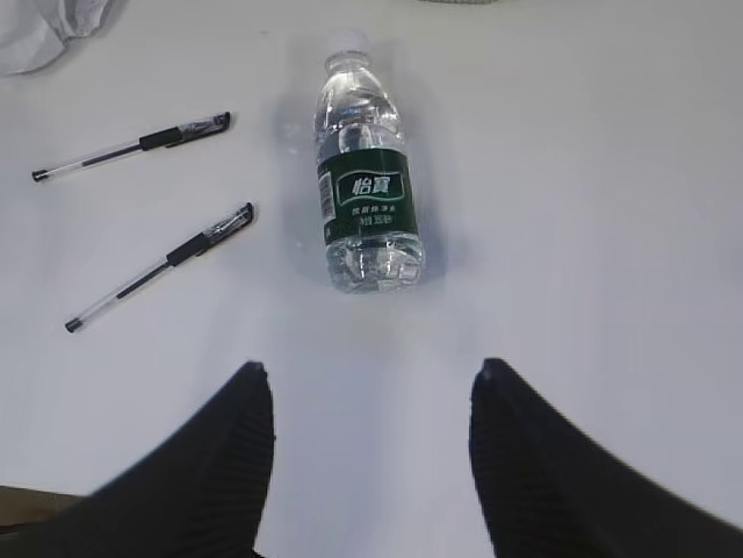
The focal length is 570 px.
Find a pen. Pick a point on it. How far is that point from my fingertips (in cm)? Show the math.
Where the fingertips would meet: at (368, 377), depth ~ 12.1 cm
Pen: at (217, 233), depth ~ 39.8 cm
Ahead = object depth - fingertip depth = 39.8 - 12.1 = 27.7 cm
Right of the fingertips ~ -10.8 cm
Down from the fingertips ~ -4.3 cm
Distance = sqrt(ahead**2 + right**2 + down**2) = sqrt(27.7**2 + (-10.8)**2 + (-4.3)**2) = 30.0 cm
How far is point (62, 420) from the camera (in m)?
0.39
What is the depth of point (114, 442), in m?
0.38
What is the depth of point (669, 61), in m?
0.40
